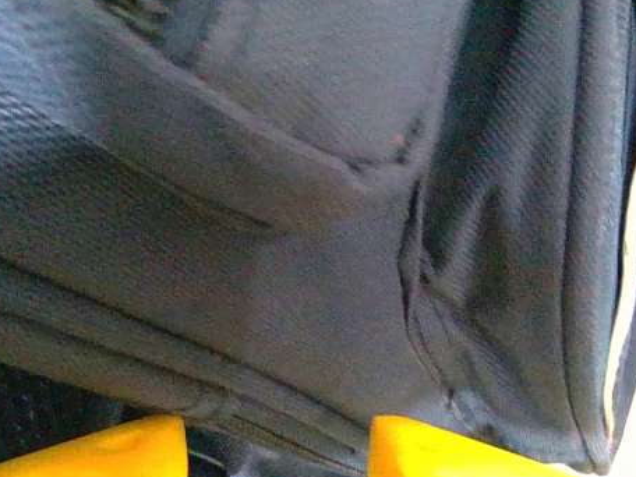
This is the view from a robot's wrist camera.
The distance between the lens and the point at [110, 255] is 6cm.
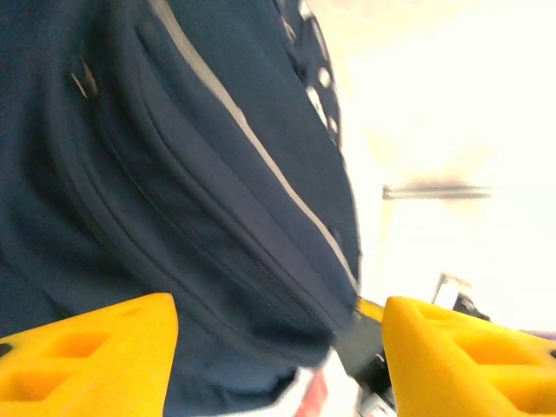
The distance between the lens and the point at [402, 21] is 51cm.
